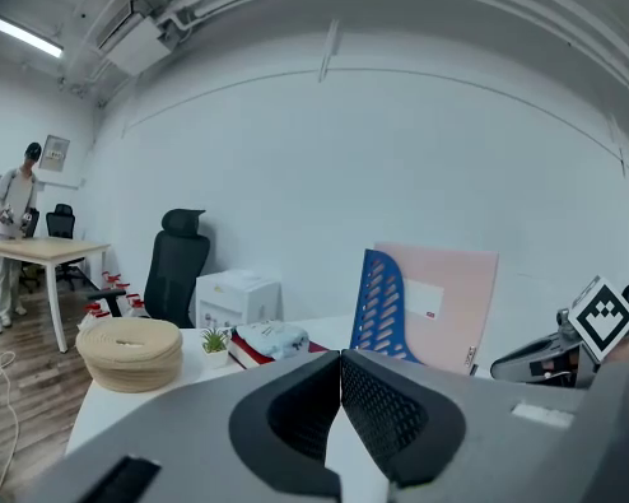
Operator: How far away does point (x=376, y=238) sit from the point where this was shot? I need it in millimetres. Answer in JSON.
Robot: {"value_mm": 893}
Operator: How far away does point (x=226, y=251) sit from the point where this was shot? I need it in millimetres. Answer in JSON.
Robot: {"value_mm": 1165}
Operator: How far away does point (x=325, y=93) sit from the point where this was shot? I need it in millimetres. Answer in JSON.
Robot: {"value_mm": 955}
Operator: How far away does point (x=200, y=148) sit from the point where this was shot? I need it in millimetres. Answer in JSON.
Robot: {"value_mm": 1240}
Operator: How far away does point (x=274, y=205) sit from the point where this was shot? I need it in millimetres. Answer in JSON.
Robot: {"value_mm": 1054}
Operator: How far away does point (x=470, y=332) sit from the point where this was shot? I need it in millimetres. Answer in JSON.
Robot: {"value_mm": 227}
